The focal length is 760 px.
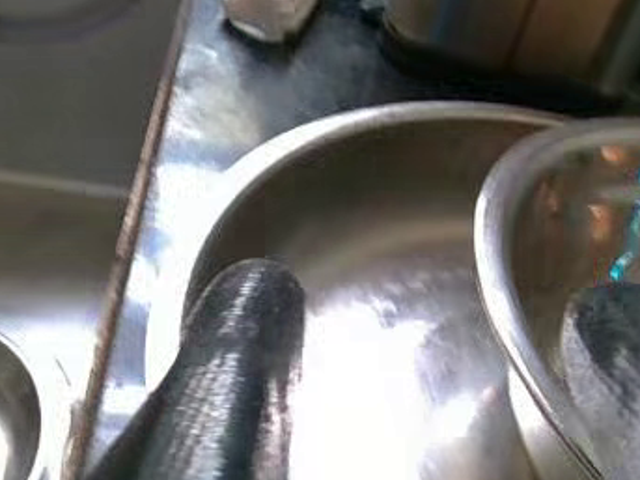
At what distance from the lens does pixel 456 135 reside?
21.7cm

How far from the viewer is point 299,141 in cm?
18.4

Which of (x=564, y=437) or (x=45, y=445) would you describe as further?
(x=45, y=445)

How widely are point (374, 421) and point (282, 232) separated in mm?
51

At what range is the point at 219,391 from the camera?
0.067 m

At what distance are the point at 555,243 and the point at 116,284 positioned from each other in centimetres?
10.7

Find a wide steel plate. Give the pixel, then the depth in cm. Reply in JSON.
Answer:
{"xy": [361, 325], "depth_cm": 17.8}

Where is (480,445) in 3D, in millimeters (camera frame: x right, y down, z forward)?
(35, 44, 158)

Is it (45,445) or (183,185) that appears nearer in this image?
(183,185)

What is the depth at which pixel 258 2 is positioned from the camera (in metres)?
0.288

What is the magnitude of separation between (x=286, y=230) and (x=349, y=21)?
0.545 feet

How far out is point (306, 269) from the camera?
182 mm

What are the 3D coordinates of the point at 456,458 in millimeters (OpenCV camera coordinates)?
(29, 46, 154)

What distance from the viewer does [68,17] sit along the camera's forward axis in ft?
1.544

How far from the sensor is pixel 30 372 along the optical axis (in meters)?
0.395

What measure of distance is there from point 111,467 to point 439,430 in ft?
0.361

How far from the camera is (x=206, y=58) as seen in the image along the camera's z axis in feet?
0.881

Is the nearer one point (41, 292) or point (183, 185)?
point (183, 185)
